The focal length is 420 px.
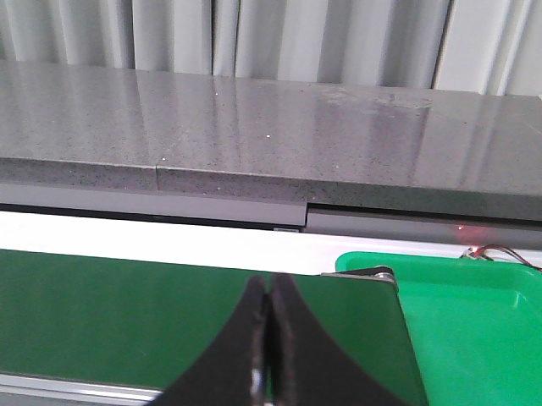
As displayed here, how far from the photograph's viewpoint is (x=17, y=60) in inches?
44.93

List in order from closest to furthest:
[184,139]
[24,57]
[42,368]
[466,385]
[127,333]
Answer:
1. [42,368]
2. [127,333]
3. [466,385]
4. [184,139]
5. [24,57]

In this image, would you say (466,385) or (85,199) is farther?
(85,199)

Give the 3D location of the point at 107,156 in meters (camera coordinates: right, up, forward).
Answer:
(-0.240, 0.054, 0.624)

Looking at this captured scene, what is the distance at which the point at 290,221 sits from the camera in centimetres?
63.9

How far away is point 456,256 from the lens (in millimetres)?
595

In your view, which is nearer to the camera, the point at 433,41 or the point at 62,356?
the point at 62,356

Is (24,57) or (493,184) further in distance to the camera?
(24,57)

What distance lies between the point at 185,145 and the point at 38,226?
246 mm

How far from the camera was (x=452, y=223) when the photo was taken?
0.616m

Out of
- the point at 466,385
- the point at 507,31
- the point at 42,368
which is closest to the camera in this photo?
the point at 42,368

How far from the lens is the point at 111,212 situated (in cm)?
65.4

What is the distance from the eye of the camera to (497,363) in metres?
0.429

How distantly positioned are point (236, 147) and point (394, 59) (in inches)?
24.80

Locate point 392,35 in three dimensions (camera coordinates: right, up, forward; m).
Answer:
(0.315, 0.398, 1.063)

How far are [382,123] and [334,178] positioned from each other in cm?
30.3

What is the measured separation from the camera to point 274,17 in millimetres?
1078

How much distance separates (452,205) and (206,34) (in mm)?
765

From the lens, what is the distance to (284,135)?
743mm

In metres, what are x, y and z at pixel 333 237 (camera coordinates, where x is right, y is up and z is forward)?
(0.098, -0.066, 0.627)

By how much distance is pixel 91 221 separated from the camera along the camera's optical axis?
0.636 metres

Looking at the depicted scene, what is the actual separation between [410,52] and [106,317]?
1006 millimetres

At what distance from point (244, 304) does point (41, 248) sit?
56.9 centimetres
